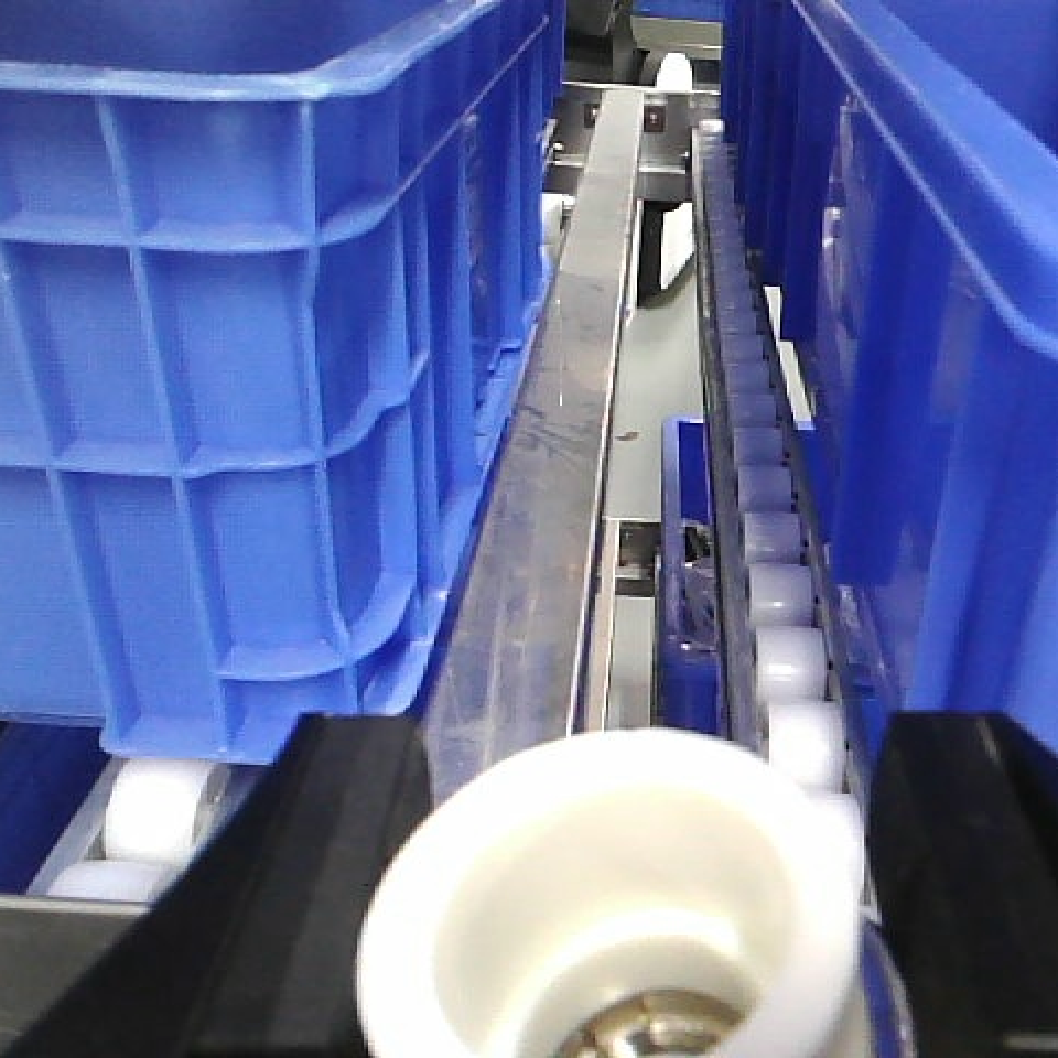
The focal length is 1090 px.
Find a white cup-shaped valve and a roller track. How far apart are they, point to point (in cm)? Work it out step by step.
White cup-shaped valve: pixel (616, 907), depth ≈ 9.4 cm
Roller track: pixel (774, 594), depth ≈ 35.7 cm
Offset across the image ≈ 4.3 cm
Depth offset = 35.7 - 9.4 = 26.3 cm
Straight-line distance = √(offset across the image² + depth offset²) = √(4.3² + 26.3²) = 26.6 cm
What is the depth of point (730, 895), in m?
0.092
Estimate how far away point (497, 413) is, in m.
0.444
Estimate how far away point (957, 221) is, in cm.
19.4
